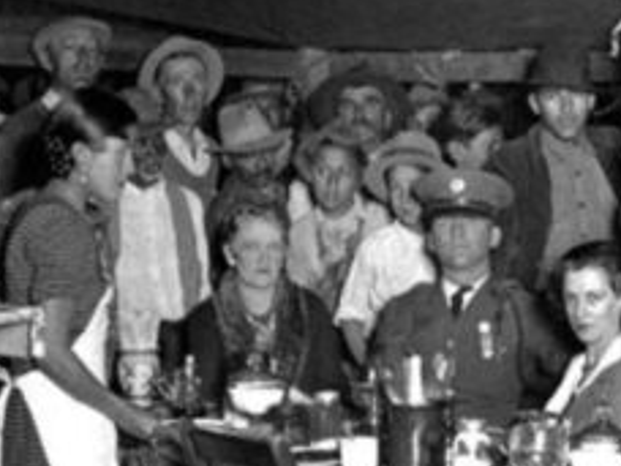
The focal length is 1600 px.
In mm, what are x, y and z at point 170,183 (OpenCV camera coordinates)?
(-594, -205, 6872)

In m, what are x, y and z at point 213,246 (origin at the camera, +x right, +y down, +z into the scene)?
(-0.43, 0.06, 7.23)

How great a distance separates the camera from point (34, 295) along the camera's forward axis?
16.0 ft

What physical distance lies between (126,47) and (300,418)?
167 inches

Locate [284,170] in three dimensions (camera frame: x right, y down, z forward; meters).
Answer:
(-0.12, -0.30, 7.67)

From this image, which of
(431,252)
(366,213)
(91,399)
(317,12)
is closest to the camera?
(91,399)

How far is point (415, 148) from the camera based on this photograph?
6.55 metres

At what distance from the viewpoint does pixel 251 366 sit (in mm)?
5481

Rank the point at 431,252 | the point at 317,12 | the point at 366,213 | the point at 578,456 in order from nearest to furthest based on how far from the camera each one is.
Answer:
the point at 578,456
the point at 431,252
the point at 366,213
the point at 317,12

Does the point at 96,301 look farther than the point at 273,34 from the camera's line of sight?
No

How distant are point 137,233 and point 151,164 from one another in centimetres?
29

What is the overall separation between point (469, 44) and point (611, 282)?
3.69 metres

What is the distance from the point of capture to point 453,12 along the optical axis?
7.92 m

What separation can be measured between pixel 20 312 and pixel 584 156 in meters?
2.94

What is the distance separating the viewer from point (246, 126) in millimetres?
7321

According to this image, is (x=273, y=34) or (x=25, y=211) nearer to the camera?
(x=25, y=211)

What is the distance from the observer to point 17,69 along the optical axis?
9215mm

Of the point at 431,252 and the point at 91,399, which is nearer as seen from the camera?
the point at 91,399

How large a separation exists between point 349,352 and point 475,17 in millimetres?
2276

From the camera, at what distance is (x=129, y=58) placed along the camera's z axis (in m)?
8.92

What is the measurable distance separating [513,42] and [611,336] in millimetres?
3533

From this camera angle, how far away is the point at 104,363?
5.27 m

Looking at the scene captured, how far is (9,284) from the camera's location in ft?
16.2
